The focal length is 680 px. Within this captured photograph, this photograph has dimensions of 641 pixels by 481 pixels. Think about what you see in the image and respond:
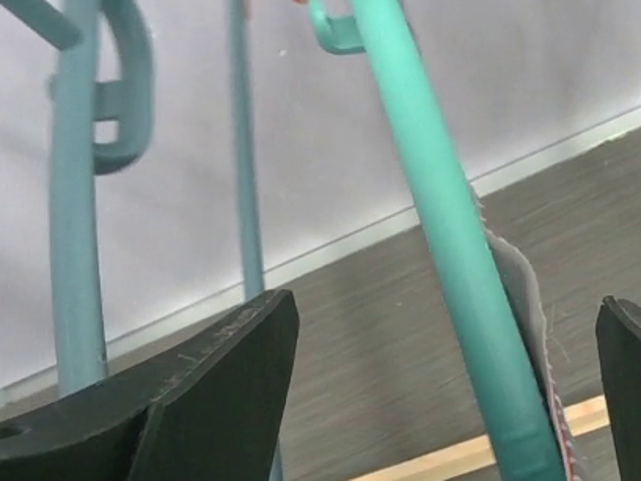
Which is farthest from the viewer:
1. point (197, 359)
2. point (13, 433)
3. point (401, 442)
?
point (401, 442)

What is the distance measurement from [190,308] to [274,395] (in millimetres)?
611

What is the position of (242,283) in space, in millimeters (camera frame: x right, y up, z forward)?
(-74, -43, 708)

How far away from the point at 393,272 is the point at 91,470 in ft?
1.957

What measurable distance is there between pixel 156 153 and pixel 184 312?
21.6 cm

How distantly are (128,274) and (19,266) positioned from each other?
8.9 centimetres

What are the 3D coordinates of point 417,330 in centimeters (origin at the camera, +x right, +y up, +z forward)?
(9.0, -8.3, 62.2)

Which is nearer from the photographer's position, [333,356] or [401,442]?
[401,442]

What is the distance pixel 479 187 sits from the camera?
66.8 centimetres

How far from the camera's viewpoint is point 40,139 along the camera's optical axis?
541 millimetres

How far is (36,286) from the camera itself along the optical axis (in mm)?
669

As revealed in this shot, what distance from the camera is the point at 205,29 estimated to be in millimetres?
491

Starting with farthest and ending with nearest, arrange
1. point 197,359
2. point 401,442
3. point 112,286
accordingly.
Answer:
point 112,286, point 401,442, point 197,359

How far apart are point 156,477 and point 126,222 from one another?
56.5 centimetres

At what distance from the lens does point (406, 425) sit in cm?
58.5

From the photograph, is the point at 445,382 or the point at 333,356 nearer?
the point at 445,382

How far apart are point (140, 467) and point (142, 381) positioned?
0.070ft

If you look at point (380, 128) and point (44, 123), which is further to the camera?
point (380, 128)

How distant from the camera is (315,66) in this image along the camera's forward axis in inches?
21.02

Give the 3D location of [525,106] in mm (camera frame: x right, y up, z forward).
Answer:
(193, 127, 615)

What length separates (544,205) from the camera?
631mm

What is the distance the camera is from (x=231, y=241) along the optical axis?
67.9 cm

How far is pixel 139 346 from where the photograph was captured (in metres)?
0.735
